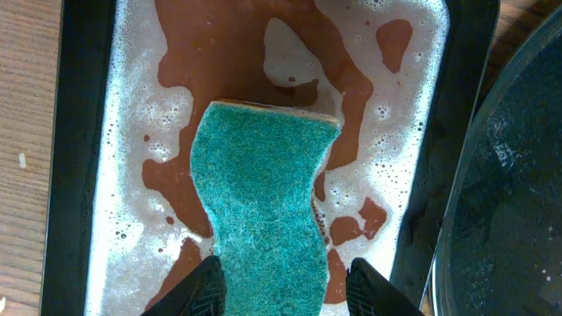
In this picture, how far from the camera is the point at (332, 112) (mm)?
177 mm
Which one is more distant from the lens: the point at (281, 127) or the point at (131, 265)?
The point at (131, 265)
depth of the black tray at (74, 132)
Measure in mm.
168 mm
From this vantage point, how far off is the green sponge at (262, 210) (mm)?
159 mm
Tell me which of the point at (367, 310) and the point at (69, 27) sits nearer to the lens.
The point at (367, 310)
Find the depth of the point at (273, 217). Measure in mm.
161 mm
